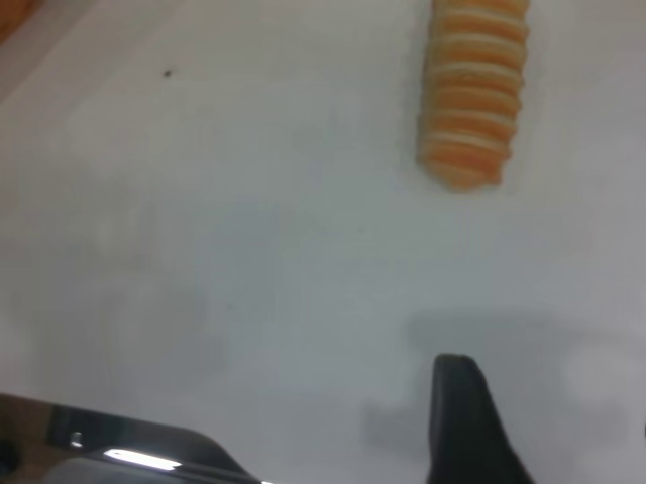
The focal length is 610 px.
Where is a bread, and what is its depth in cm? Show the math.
Pixel: (476, 54)
Endpoints: (424, 88), (518, 97)
Span in the image = √((518 − 424)² + (97 − 88)²) = 94 px
Actual span ≈ 5.8 cm
Distance = focal length × actual span ÷ span in the image = 610 × 5.8 ÷ 94 = 37.6 cm
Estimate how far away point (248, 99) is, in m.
0.43
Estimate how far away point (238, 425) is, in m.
0.41
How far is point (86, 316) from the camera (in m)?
0.43
